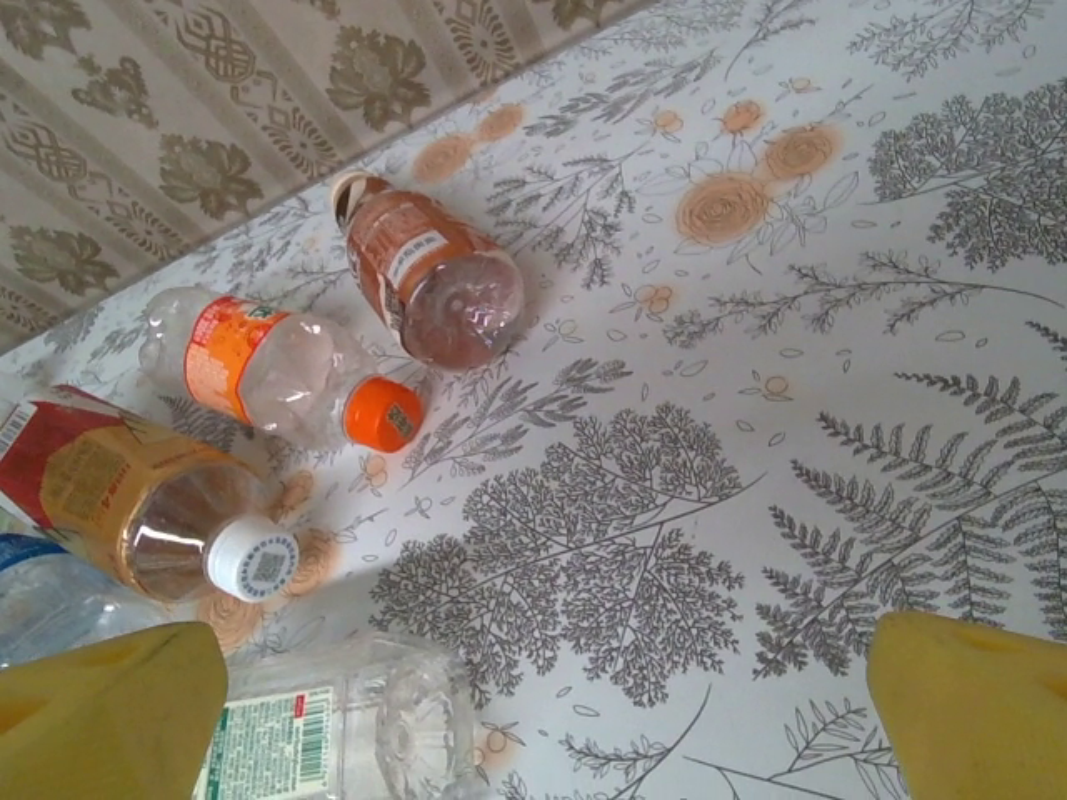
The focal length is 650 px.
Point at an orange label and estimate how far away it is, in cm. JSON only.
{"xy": [230, 329], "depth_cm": 29.7}
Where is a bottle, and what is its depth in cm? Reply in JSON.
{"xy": [439, 282], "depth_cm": 25.0}
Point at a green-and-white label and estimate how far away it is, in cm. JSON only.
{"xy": [269, 754], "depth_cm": 18.1}
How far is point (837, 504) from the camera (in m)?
0.211
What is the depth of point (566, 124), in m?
0.358
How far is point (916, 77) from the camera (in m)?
0.278
